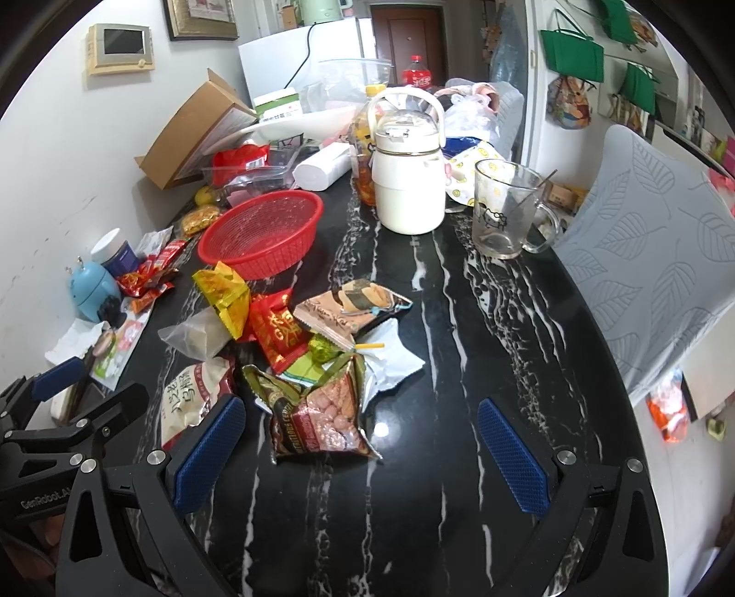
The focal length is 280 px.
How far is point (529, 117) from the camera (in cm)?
130.4
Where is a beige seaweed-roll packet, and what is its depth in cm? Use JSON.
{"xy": [354, 305], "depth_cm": 25.7}
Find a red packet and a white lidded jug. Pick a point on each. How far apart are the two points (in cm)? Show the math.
Red packet: at (279, 330), depth ~ 24.9 cm
White lidded jug: at (409, 177), depth ~ 30.0 cm
Gap across the image ~ 21.8 cm
Depth gap = 30.0 - 24.9 = 5.1 cm
Total distance = sqrt(gap across the image**2 + depth gap**2) = sqrt(21.8**2 + 5.1**2) = 22.4 cm
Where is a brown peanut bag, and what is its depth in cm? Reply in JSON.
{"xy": [321, 414], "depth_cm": 17.3}
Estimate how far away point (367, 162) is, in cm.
37.4
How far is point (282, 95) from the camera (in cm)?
59.3
